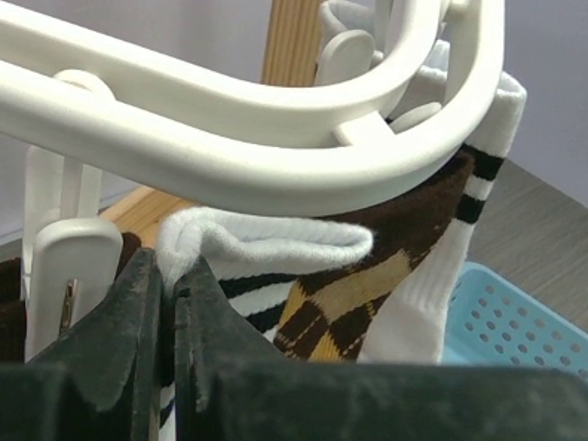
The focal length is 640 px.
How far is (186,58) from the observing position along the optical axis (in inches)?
26.36

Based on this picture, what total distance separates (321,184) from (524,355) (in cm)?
53.0

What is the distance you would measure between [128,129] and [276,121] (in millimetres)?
24

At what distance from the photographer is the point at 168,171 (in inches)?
3.60

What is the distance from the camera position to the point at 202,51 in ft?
2.224

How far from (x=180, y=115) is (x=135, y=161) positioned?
0.012 m

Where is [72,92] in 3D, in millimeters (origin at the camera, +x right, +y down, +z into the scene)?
(-32, -19, 89)

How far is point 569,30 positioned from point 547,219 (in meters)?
0.218

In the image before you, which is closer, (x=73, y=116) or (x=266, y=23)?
(x=73, y=116)

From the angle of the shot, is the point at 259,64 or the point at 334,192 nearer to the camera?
the point at 334,192

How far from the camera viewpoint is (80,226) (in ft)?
0.367

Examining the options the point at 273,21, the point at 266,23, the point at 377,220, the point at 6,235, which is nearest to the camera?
the point at 377,220

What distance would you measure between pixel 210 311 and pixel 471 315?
527mm

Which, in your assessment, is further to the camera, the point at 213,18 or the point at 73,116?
the point at 213,18

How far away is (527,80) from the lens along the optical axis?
84.5cm

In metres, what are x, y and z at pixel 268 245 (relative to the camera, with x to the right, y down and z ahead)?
(-0.007, 0.006, 0.150)

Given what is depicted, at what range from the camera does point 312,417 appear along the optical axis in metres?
0.034

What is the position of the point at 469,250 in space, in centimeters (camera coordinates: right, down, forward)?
(18.1, 3.0, 72.8)

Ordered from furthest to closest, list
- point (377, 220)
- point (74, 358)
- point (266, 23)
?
1. point (266, 23)
2. point (377, 220)
3. point (74, 358)

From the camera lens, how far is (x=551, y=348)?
1.838 feet

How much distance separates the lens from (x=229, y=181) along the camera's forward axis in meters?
0.093

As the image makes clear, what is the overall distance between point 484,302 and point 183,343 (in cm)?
52.9

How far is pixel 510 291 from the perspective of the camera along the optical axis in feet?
1.861
